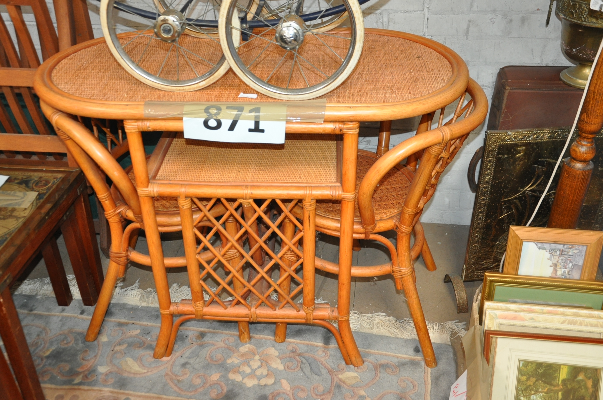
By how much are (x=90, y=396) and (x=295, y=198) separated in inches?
31.3

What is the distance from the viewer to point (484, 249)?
65.9 inches

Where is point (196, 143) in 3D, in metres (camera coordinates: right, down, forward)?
(-0.28, -0.15, 1.40)

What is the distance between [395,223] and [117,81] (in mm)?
749

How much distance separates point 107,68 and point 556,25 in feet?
4.19

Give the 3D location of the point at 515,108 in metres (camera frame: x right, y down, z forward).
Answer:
(0.61, -0.26, 1.51)

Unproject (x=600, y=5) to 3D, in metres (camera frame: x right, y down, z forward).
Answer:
(0.62, -0.40, 1.10)

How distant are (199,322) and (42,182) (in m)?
0.61

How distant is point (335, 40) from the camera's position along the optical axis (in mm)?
1351

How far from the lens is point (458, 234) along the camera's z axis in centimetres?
200

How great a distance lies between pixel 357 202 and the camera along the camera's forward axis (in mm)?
1377

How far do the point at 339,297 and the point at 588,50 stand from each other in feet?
2.93

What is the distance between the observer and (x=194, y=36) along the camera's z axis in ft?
4.48

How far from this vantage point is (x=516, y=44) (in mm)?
1620

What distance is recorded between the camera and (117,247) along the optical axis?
4.76 feet

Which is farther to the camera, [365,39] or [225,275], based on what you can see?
[225,275]

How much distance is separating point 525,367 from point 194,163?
0.92 metres

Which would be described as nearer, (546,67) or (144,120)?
(144,120)

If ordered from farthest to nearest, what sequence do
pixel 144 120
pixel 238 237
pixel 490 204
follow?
pixel 490 204
pixel 238 237
pixel 144 120

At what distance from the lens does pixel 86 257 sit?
64.6 inches

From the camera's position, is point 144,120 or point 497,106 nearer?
point 144,120

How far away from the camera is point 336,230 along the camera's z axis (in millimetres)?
1365

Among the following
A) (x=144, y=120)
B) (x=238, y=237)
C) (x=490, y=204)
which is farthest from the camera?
(x=490, y=204)
